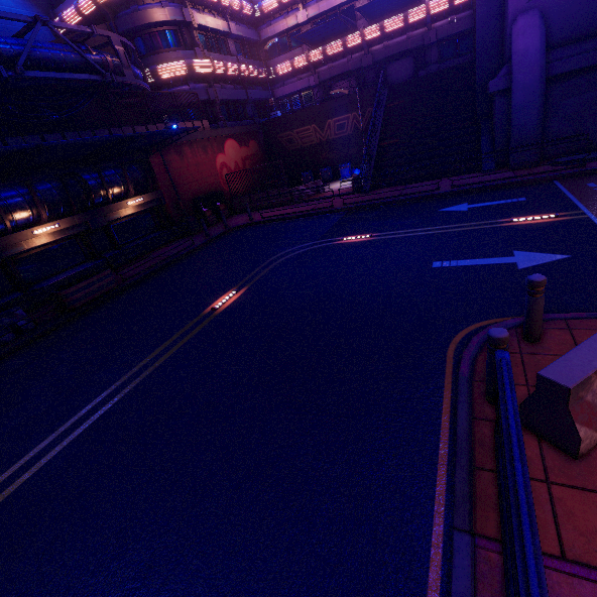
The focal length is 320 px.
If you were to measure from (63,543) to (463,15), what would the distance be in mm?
35204

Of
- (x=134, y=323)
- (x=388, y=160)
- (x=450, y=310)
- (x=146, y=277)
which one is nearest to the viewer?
(x=450, y=310)

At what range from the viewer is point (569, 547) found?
270 centimetres

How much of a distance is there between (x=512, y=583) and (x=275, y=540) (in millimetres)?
2217

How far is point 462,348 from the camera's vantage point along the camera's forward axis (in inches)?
217

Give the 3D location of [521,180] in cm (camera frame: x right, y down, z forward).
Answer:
(935, -494, 1355)

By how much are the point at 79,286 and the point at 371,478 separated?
13.0 meters

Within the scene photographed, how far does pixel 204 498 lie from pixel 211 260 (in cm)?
1192

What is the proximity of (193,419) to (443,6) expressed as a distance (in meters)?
32.5

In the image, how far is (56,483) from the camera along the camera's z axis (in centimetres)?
501

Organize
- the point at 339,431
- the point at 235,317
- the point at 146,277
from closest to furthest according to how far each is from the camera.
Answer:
1. the point at 339,431
2. the point at 235,317
3. the point at 146,277

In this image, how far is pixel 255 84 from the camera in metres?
30.3

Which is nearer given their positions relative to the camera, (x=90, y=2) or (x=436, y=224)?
(x=436, y=224)

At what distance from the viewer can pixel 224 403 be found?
574 centimetres

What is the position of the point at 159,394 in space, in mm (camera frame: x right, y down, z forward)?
(-2786, 1941, 6462)

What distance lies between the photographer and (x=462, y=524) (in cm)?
303

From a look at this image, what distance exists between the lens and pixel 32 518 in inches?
178

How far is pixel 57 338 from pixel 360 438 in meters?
10.9

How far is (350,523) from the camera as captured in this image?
11.4 feet

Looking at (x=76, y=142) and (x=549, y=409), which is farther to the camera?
(x=76, y=142)

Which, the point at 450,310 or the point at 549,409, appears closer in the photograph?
the point at 549,409

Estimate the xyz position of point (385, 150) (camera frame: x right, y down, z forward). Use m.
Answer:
(5.69, -9.61, 21.17)

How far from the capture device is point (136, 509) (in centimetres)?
425
